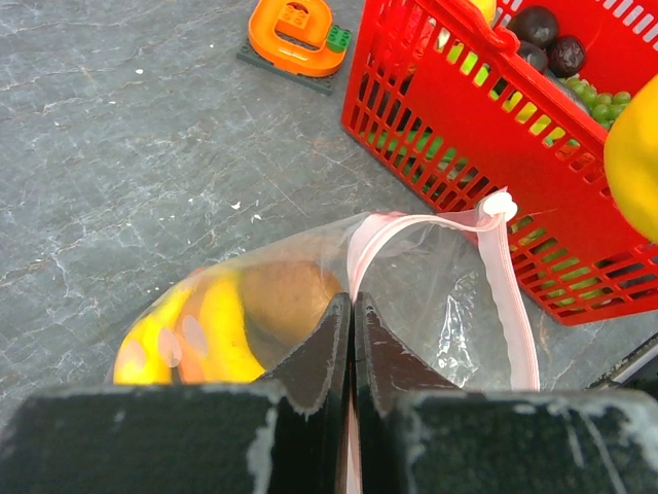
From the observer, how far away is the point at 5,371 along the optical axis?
0.37 m

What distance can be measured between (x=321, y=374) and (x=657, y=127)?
14.2 cm

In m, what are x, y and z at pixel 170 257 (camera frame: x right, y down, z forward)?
(-0.153, 0.010, 0.441)

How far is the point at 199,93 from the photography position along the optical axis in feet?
1.75

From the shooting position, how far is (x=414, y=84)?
42.7cm

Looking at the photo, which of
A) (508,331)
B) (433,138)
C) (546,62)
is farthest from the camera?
(546,62)

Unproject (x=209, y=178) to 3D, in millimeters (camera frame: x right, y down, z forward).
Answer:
(-128, -74, 488)

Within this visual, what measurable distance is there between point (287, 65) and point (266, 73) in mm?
30

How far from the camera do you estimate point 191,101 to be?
1.724ft

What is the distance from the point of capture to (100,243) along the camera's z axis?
430 mm

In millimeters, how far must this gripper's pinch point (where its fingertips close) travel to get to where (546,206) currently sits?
332

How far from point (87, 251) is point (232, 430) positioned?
44.6 cm

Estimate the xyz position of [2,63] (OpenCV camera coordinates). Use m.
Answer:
(-0.340, -0.192, 0.485)

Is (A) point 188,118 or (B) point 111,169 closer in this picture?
(B) point 111,169

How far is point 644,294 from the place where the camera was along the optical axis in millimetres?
407

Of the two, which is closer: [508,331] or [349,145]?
[508,331]

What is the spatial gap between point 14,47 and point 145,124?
158 mm

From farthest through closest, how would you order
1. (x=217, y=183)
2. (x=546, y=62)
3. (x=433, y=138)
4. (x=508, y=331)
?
1. (x=546, y=62)
2. (x=217, y=183)
3. (x=433, y=138)
4. (x=508, y=331)

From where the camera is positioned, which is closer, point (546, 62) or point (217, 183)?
point (217, 183)

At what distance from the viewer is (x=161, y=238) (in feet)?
1.47

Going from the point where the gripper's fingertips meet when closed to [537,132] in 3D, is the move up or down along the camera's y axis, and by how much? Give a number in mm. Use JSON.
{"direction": "up", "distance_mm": 120}

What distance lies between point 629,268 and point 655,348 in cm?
23.6

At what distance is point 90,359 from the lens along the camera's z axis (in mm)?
386

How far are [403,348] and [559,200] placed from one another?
36.0 centimetres

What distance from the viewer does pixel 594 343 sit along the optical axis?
527mm

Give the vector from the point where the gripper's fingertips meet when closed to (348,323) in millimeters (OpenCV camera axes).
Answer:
(-3, 1, -30)

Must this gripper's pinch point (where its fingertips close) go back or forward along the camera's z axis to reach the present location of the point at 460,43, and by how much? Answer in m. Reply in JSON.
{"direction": "forward", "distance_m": 0.225}
